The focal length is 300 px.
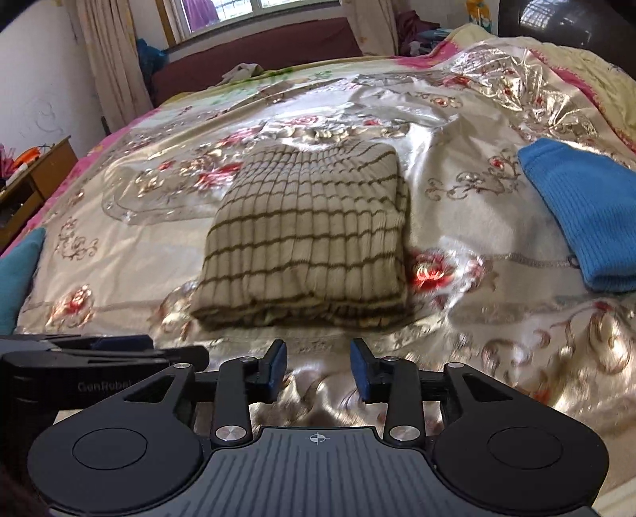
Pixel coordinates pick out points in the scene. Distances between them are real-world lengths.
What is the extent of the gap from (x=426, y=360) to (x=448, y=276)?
0.07 metres

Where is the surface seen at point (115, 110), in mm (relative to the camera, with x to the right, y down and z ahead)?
(-1586, -1279, 1623)

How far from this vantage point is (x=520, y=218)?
0.804 feet

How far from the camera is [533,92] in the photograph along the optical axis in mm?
421

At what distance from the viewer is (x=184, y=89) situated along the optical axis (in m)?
1.70

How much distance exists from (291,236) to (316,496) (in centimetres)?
21.7

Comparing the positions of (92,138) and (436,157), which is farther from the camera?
(92,138)

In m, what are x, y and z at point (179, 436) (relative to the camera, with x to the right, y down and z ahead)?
(-0.029, 0.033, 0.050)

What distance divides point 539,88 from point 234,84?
1.13 meters

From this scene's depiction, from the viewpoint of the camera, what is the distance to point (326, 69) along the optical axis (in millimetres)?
889

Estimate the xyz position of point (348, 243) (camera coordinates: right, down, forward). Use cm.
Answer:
(2.2, -2.5, 23.2)

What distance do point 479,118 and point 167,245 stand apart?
549mm

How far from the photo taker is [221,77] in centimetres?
162.6

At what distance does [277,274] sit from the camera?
9.16 inches

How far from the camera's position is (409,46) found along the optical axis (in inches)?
54.44

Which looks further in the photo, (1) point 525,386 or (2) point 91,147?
(2) point 91,147

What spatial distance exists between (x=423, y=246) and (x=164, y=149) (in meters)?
0.62

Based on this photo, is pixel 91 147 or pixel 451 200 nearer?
pixel 451 200

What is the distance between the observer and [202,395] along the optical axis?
76mm

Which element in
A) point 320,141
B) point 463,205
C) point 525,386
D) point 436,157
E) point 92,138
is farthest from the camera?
point 92,138

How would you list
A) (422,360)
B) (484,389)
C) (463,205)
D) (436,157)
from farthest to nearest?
(436,157)
(463,205)
(422,360)
(484,389)

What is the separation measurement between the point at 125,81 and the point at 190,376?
2.49 metres

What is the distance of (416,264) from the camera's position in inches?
9.04
